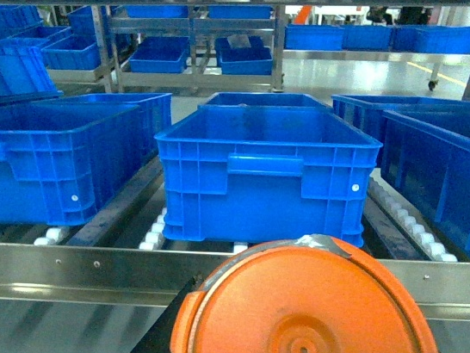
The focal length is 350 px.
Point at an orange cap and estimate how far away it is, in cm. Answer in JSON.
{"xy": [306, 330], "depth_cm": 6.7}
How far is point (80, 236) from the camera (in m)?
0.532
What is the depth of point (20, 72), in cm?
116.2
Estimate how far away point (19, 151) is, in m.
0.526
